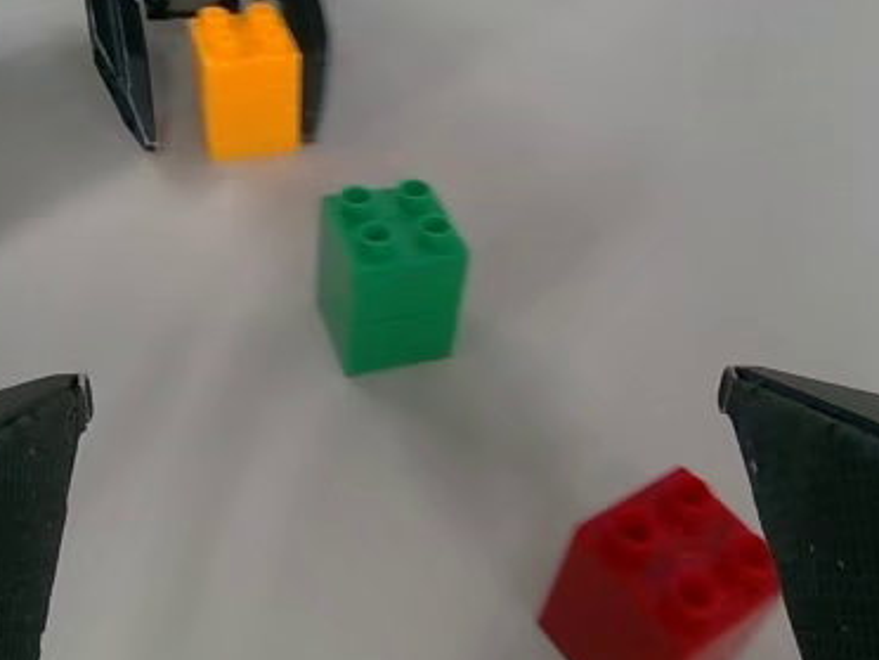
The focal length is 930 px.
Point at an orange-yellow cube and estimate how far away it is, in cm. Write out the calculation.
Pixel: (246, 53)
Opposite edges: (242, 13), (260, 156)
Size in pixels = √((260 − 242)² + (156 − 13)²) = 144 px
True size ≈ 4.8 cm
Depth = focal length × true size ÷ size in pixels = 930 × 4.8 ÷ 144 = 31.0 cm
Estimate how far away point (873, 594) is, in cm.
7.5
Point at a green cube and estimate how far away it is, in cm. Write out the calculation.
Pixel: (393, 259)
Opposite edges: (382, 190), (404, 362)
Size in pixels = √((404 − 382)² + (362 − 190)²) = 173 px
True size ≈ 4.7 cm
Depth = focal length × true size ÷ size in pixels = 930 × 4.7 ÷ 173 = 25.3 cm
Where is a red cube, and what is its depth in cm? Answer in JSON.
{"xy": [667, 578], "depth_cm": 17.1}
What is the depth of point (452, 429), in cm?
24.7
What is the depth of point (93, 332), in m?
0.269
